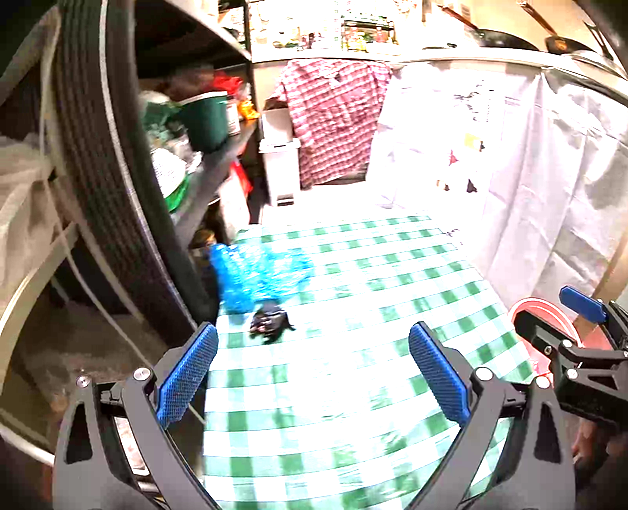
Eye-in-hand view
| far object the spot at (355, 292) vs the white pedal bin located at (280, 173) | The white pedal bin located at (280, 173). |
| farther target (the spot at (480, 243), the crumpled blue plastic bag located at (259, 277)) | The spot at (480, 243). |
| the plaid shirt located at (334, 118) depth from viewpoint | 114.5 centimeters. |
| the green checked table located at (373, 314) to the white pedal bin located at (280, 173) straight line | 96.1 centimeters. |
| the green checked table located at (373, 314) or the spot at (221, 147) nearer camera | The green checked table located at (373, 314). |
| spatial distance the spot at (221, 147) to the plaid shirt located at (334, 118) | 79.5 centimeters. |
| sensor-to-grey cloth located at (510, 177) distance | 49.7 centimeters. |
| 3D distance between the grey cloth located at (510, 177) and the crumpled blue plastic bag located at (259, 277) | 71.4 centimeters. |
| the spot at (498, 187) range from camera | 56.0 centimeters. |
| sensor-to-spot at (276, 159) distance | 106.3 centimeters. |
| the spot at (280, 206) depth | 123.5 centimeters. |
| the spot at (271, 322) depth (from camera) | 30.9 centimeters. |
